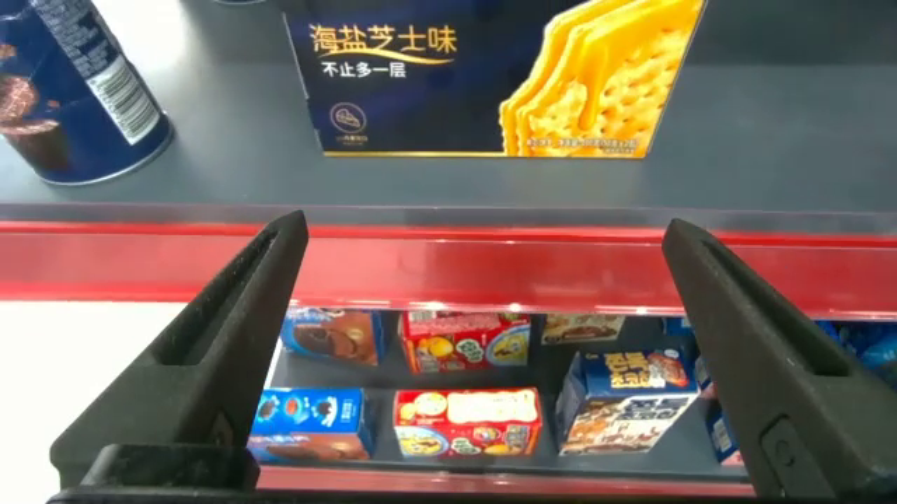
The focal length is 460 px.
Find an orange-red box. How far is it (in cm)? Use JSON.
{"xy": [453, 422], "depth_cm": 43.5}
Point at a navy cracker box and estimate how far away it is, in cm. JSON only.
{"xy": [443, 77], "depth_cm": 18.3}
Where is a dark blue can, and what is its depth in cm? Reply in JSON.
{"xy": [86, 125], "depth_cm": 18.9}
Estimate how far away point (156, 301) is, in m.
0.211
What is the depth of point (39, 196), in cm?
19.8
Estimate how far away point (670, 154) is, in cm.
21.4
